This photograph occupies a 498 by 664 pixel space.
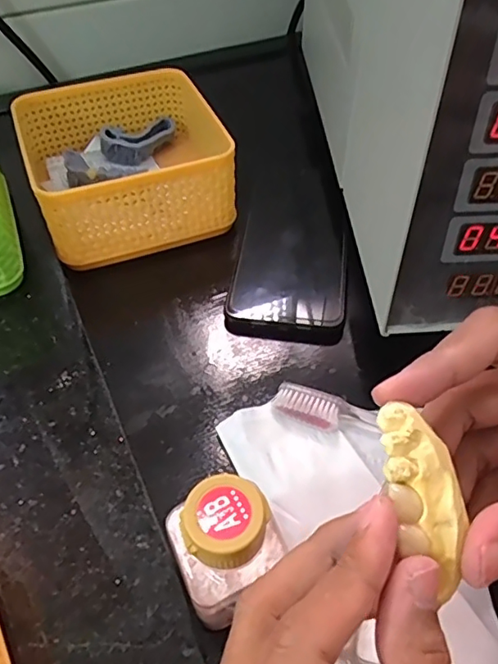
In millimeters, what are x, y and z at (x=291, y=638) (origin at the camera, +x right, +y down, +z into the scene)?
(11, 78, 136)

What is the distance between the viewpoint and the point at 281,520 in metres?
0.25

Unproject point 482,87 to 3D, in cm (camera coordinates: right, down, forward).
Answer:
(9.3, -9.7, 21.6)

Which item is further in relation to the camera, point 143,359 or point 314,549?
point 143,359

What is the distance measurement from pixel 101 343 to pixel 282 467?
13.4 centimetres

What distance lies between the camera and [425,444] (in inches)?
6.32

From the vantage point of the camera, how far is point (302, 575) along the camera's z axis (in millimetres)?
157

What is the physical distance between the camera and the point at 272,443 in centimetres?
27.8

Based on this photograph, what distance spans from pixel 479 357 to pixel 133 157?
33.4 cm

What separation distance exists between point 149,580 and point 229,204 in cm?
24.7

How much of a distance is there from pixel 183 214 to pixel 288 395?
0.501ft

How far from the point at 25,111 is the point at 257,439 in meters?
0.30

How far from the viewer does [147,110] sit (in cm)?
43.5

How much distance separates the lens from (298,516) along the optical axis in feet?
0.83

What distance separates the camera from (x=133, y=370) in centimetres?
31.7

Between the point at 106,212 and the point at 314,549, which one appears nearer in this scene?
the point at 314,549

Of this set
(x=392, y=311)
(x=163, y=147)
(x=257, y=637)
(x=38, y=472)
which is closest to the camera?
(x=257, y=637)

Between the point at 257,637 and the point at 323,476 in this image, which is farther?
the point at 323,476

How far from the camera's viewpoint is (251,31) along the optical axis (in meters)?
0.69

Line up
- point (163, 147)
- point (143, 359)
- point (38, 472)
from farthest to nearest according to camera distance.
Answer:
point (163, 147)
point (143, 359)
point (38, 472)

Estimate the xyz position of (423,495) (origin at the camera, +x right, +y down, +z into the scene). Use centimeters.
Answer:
(5.0, 4.7, 15.6)

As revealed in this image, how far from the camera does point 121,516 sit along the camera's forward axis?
23.9cm

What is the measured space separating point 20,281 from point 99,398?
10.2 cm
